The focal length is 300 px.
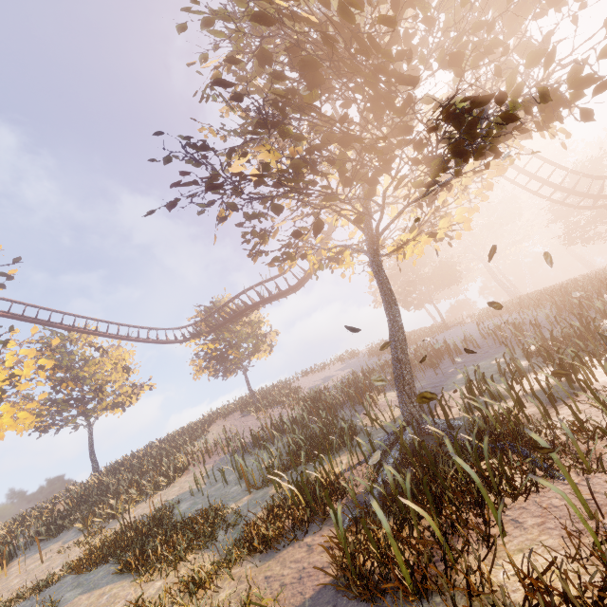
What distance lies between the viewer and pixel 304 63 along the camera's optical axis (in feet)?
16.3

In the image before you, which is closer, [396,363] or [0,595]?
[396,363]

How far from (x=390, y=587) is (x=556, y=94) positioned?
9802 mm

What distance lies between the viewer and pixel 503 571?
10.3 ft

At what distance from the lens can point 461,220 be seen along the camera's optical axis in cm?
1140

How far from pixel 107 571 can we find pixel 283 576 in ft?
23.6

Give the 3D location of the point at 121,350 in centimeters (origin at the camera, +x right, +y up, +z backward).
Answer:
(-1793, -463, -2995)

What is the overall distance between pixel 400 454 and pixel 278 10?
9.27 meters

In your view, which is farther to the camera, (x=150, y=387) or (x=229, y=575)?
(x=150, y=387)

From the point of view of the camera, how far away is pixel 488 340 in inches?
681

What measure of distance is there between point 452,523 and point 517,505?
977mm

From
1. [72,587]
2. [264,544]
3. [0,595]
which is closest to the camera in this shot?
[264,544]

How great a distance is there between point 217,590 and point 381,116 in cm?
955

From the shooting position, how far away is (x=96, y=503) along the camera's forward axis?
17.7 metres

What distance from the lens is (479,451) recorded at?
6211 millimetres

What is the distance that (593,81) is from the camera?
6.16 m

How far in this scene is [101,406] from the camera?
26.7 metres

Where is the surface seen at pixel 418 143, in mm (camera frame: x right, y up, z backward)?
(2418, 3353, -6367)

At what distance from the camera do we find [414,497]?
512 cm

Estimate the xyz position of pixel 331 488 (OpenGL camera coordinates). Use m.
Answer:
(0.70, -4.67, -7.64)

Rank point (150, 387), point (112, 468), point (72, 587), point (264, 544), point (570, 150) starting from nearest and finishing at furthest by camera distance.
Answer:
1. point (264, 544)
2. point (72, 587)
3. point (112, 468)
4. point (150, 387)
5. point (570, 150)

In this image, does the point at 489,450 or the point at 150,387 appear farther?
the point at 150,387

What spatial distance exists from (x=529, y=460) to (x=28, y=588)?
1435 centimetres
